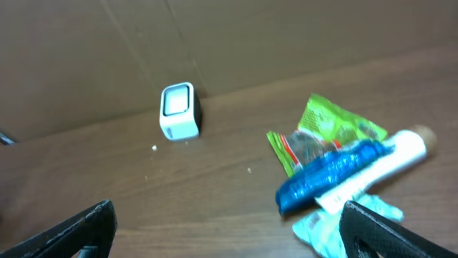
Compute the real length of the shiny blue packet at pixel (331, 168).
Answer:
18.2 centimeters
Please work out how wide the shiny blue packet at pixel (331, 168) is.
Answer:
4.6 centimeters
Which of the shiny blue packet at pixel (331, 168) and the bright green snack packet at pixel (331, 126) is the camera farther from?
Answer:
The bright green snack packet
